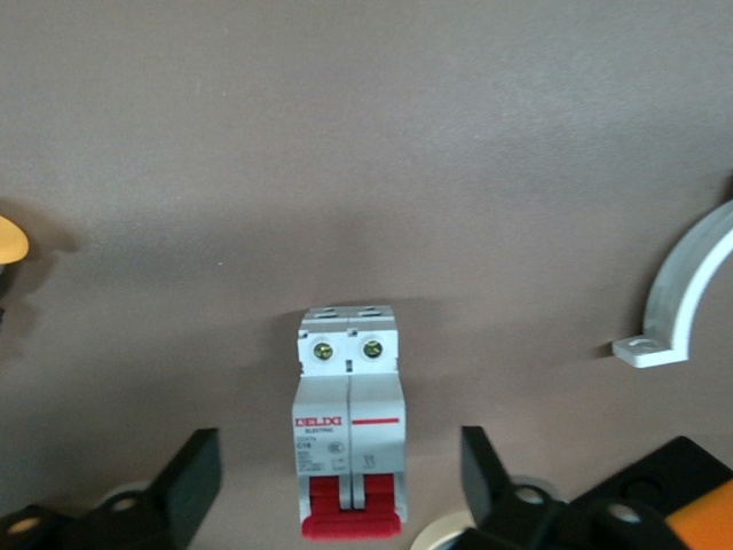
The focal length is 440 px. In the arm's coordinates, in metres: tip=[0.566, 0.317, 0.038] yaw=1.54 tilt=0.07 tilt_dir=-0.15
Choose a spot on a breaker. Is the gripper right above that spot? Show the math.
Breaker: pixel (349, 430)
Going straight down, the gripper lands at: (340, 438)
Error right in the image ≈ 0.005 m
Error up in the image ≈ 0.013 m
Image right, in the arm's axes = (cos(yaw), sin(yaw)) = (cos(1.54), sin(1.54)) = (0.031, 1.000)
Image up, in the arm's axes = (-sin(yaw), cos(yaw)) = (-1.000, 0.031)
Move = error right * image right + error up * image up = 0.005 * (0.031, 1.000) + 0.013 * (-1.000, 0.031) = (-0.013, 0.005) m
Goal = tip + move = (0.566, 0.317) + (-0.013, 0.005) = (0.553, 0.322) m
Distance to move = sqrt((-0.013)^2 + 0.005^2) = 0.014 m
Lined up (within 0.02 m)? 0.014 < 0.02, so yes
